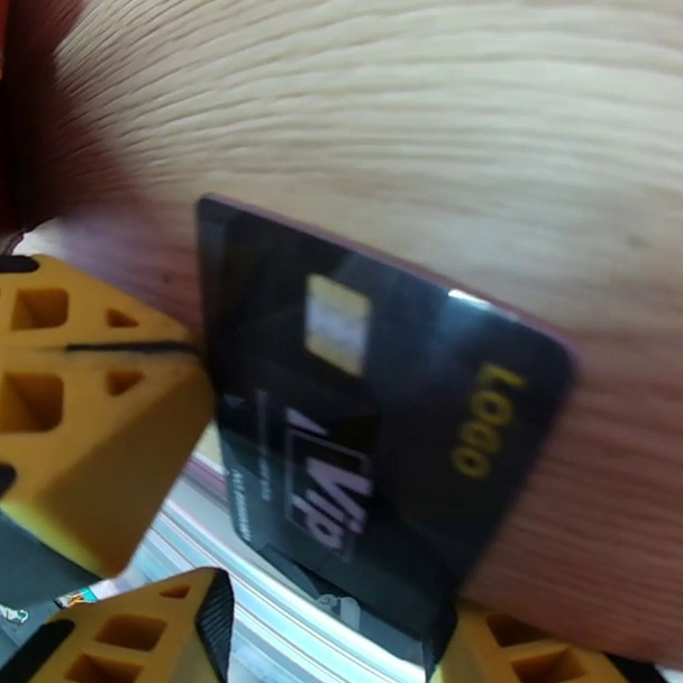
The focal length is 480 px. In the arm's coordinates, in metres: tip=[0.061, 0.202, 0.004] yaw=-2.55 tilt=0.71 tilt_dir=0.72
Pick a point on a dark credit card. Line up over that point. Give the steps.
Dark credit card: at (382, 428)
Spot straight below the gripper: (333, 587)
Gap right in the picture ≈ 0.008 m
Gap up in the picture ≈ 0.050 m
Picture right, in the arm's axes = (cos(yaw), sin(yaw)) = (cos(-2.55), sin(-2.55)) = (-0.830, -0.558)
Picture up, in the arm's axes = (-sin(yaw), cos(yaw)) = (0.558, -0.830)
Move = gap right · picture right + gap up · picture up = 0.008 · (-0.830, -0.558) + 0.050 · (0.558, -0.830) = (0.021, -0.046) m
New position = tip + move = (0.061, 0.202) + (0.021, -0.046) = (0.082, 0.156) m
Length of the move = √(0.021² + (-0.046)²) = 0.051 m
Lined up already (within 0.02 m)? 0.051 ≥ 0.02, so no
